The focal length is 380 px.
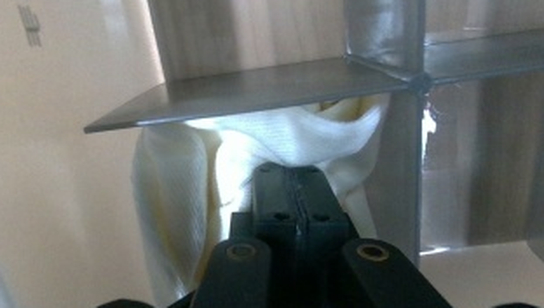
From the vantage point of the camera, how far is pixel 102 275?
0.133 m

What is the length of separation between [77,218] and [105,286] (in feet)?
0.096

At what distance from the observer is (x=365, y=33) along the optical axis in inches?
4.26

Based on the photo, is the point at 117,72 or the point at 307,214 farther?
the point at 117,72

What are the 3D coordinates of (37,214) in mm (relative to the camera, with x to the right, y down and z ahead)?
(-80, 21, 123)

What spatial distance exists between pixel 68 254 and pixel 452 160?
13.4cm

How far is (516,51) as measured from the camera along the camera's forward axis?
0.361 feet

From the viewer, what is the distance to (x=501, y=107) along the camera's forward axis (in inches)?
4.64

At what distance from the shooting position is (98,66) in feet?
0.355

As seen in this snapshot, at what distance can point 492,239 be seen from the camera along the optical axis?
133 millimetres

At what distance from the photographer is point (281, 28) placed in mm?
107

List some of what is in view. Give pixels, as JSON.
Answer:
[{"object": "cream-white cloth", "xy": [176, 195]}]

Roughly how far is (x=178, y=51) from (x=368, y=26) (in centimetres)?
5.3

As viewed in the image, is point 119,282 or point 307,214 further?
point 119,282

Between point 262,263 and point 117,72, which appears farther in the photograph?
point 117,72

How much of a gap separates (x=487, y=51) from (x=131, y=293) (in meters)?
0.138

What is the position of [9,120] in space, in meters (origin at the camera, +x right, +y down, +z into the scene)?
(-0.081, -0.010, 0.113)

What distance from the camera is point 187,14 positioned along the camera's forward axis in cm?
10.5
